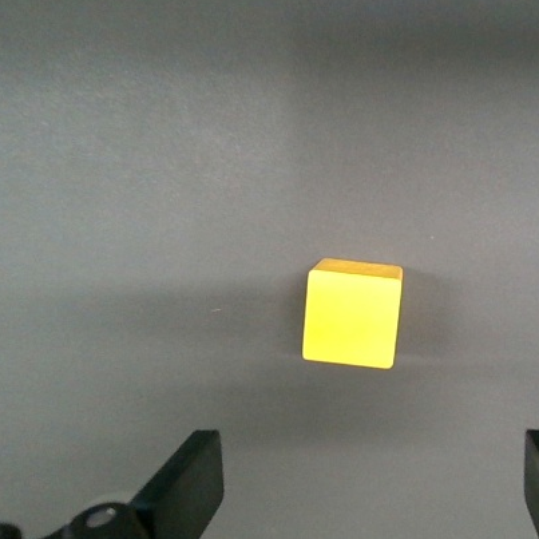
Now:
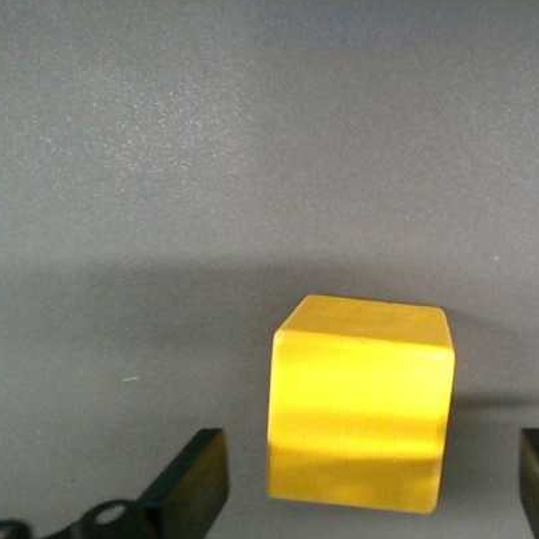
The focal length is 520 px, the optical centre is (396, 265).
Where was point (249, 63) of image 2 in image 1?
[288, 124]
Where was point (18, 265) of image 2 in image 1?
[150, 242]
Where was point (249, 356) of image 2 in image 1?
[287, 296]
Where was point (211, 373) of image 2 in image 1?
[265, 307]
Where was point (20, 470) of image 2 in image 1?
[149, 367]
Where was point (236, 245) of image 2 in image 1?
[280, 230]
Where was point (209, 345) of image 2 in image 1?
[264, 290]
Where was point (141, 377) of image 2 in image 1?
[222, 310]
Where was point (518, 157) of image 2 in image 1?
[444, 177]
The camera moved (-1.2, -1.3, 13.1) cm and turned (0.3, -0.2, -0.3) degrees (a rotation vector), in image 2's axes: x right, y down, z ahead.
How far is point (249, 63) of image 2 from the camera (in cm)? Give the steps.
Match in image 1: (288, 124)
Lens distortion: small
Without the rotation = (288, 124) rotated by (-0.3, 0.2, 0.3) degrees = (291, 126)
Parallax in y = 126 - 63 = 63 px
Pixels from centre = 126 - 265 = -139 px
Depth = (focal length * move down - pixels from centre * move ahead) / parallax = (520 * (-1.3) - (-139) * 13.1) / 63 = (-676 - (-1820.9)) / 63 = 1144.9 / 63 = 18.2 cm
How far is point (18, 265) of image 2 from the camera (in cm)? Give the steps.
Match in image 1: (150, 242)
Lens distortion: too large to triangulate
Depth ~ 18.7 cm
